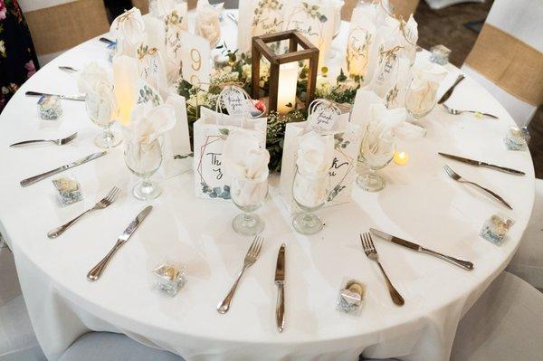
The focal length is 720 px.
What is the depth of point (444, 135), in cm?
194.9
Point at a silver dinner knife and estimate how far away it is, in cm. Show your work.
Location: (423, 249)
Opposite edges: (369, 230), (472, 267)
Span in pixels = sqrt((472 - 369)**2 + (267 - 230)**2) = 109 px
Real span ~ 23.9 cm
Depth = focal length * real span / span in pixels = 720 * 23.9 / 109 = 157.9 cm
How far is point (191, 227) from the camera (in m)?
1.61
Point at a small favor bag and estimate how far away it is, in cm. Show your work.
Location: (340, 157)
Opposite edges: (295, 212), (334, 104)
Span in pixels = sqrt((334 - 295)**2 + (212 - 104)**2) = 115 px
Real span ~ 25.8 cm
Depth = focal length * real span / span in pixels = 720 * 25.8 / 115 = 161.5 cm
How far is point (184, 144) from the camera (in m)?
1.74
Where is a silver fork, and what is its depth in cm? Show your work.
Location: (246, 265)
Opposite edges: (220, 312), (261, 236)
Span in pixels = sqrt((261 - 220)**2 + (312 - 236)**2) = 86 px
Real span ~ 18.7 cm
Depth = focal length * real span / span in pixels = 720 * 18.7 / 86 = 156.6 cm
